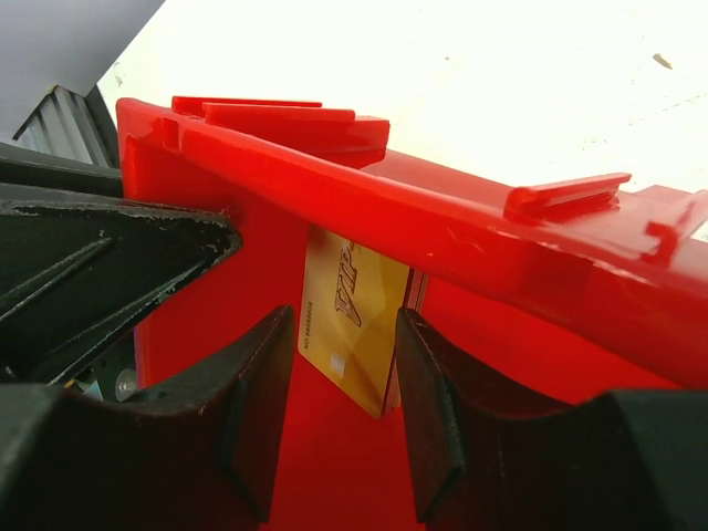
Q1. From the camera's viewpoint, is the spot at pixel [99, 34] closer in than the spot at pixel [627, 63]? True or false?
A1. false

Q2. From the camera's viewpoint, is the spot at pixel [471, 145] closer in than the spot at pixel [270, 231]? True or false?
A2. false

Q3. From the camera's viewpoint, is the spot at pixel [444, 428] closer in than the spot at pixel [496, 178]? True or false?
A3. true

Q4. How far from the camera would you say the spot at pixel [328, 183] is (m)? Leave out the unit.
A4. 0.077

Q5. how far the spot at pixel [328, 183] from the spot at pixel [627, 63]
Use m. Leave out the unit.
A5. 0.254

